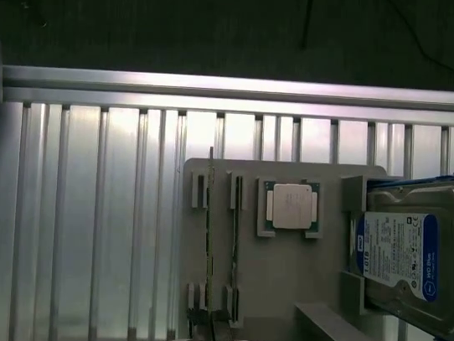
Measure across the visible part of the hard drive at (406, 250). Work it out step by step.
True size ≈ 10.4 cm
Endpoints: (406, 182), (406, 321)
Size in the image = 321 − 182 = 139 px
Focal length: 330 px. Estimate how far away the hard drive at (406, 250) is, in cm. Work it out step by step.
Depth = focal length × true size / size in the image = 330 × 10.4 / 139 = 24.7 cm
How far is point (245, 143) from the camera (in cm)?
34.0
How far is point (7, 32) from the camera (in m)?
1.170
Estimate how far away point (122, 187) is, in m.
0.336
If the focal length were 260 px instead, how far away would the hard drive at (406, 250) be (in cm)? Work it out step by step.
Depth = focal length × true size / size in the image = 260 × 10.4 / 139 = 19.5 cm
